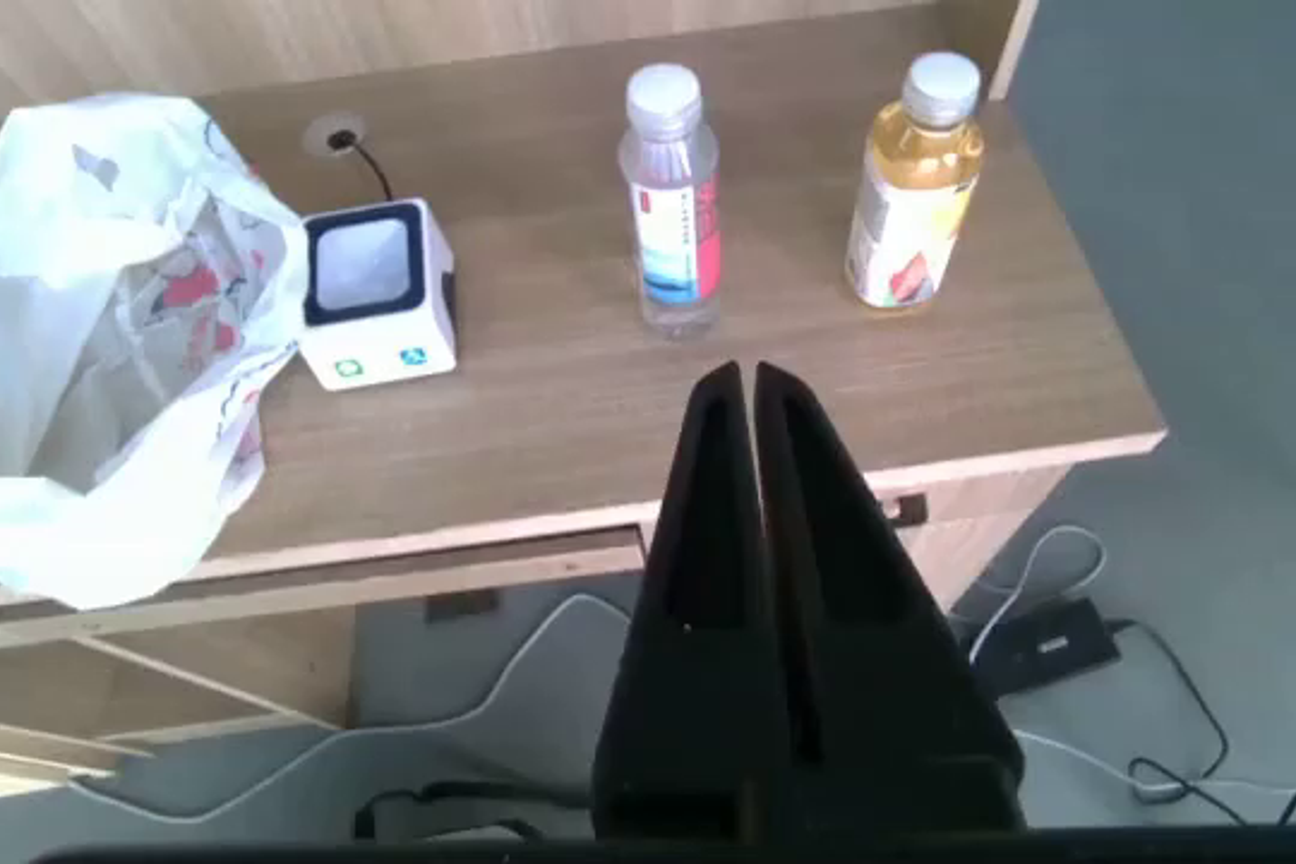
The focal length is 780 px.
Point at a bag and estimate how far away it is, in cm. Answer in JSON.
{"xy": [114, 267], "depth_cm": 58.0}
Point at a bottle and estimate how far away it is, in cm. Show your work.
Location: (668, 152)
Edge pixels: (633, 202), (717, 200)
Span in the image = sqrt((717 - 633)^2 + (202 - 200)^2) = 84 px
Real span ≈ 4.8 cm
Depth = focal length * real span / span in the image = 780 * 4.8 / 84 = 44.6 cm
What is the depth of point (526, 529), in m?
0.506
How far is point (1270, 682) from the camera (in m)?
1.129
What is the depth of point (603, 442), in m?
0.525
